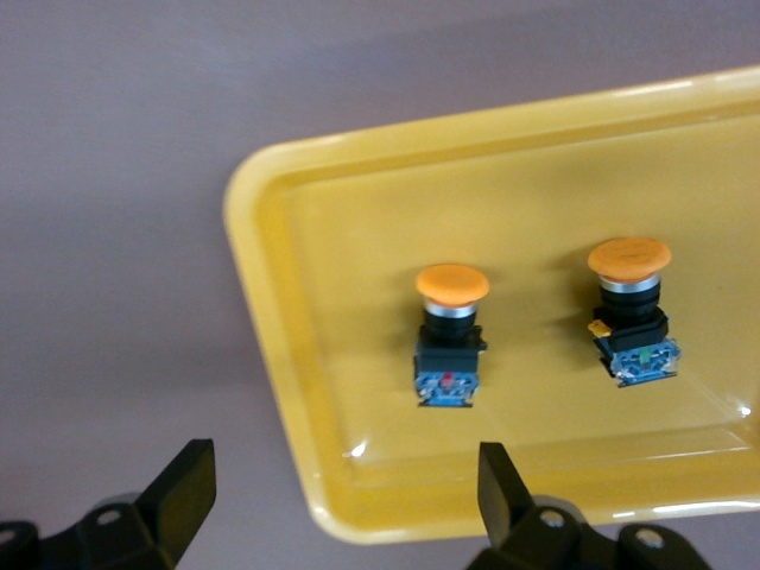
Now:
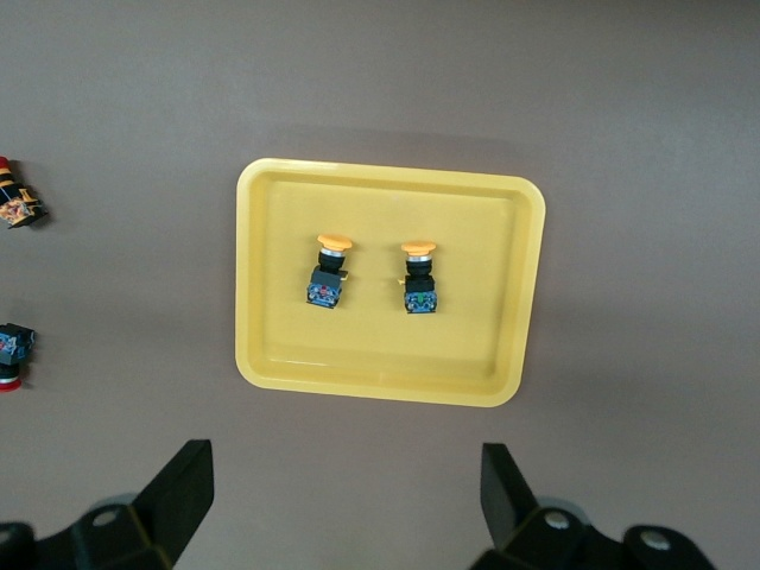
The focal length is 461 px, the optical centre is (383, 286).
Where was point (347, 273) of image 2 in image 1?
[481, 332]
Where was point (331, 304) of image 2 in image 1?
[467, 400]
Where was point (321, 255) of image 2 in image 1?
[429, 317]
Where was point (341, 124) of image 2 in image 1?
[414, 23]
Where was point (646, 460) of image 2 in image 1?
out of view
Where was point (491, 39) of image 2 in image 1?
out of view
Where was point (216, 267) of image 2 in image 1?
[234, 364]
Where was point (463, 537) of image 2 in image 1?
out of view
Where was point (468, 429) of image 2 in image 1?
[728, 528]
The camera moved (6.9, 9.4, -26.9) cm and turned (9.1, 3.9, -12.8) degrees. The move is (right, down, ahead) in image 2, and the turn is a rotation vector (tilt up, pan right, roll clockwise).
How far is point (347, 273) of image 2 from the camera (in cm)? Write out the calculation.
In image 1: (481, 332)
Lens distortion: small
Corrected for the turn = (481, 332) rotated by (-9.1, -3.9, 12.8) degrees = (430, 424)
Parallax in y = 424 - 273 = 151 px
Pixels from centre = 424 - 286 = 138 px
Depth = (focal length · move down - pixels from centre · move ahead) / parallax = (461 · 9.4 - 138 · (-26.9)) / 151 = (4333.4 - (-3712.2)) / 151 = 8045.6 / 151 = 53.3 cm
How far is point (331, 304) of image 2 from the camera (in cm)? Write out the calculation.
In image 1: (467, 400)
Lens distortion: small
Corrected for the turn = (467, 400) rotated by (-9.1, -3.9, 12.8) degrees = (402, 493)
Parallax in y = 493 - 304 = 189 px
Pixels from centre = 493 - 286 = 207 px
Depth = (focal length · move down - pixels from centre · move ahead) / parallax = (461 · 9.4 - 207 · (-26.9)) / 189 = (4333.4 - (-5568.3)) / 189 = 9901.7 / 189 = 52.4 cm
